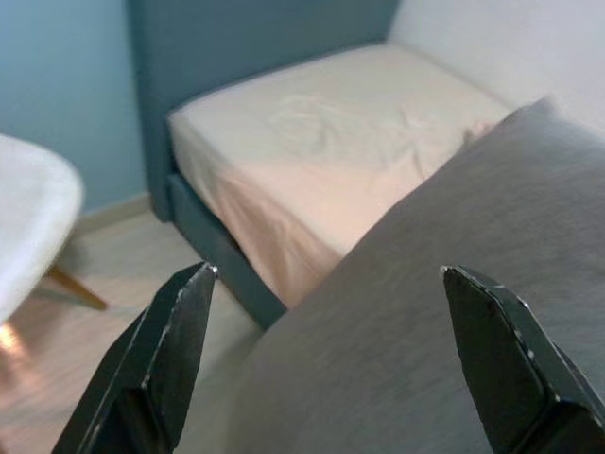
> How far off is the spot at (177, 300) from whoever took this picture? [millimetres] Return JSON.
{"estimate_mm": 83}
> What's the depth to the spot at (224, 229)? [millimetres] Return JSON.
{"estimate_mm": 846}
> Is it more than 400 mm from the camera to the spot at (132, 61)? Return JSON.
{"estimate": true}
> Work out whether the spot at (33, 218) or the spot at (232, 77) is the more distant one. Return JSON.
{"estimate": "spot at (232, 77)"}
> Determine the additional camera distance of the spot at (128, 126) over the spot at (477, 356). [millimetres] Return JSON.
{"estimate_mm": 825}
> need distance the spot at (128, 126) to the spot at (177, 300)
[millimetres] Return JSON.
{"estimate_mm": 951}
> Could you tell me how far apart the spot at (33, 218) and the spot at (132, 61) really are? [millimetres] Return JSON.
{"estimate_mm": 435}
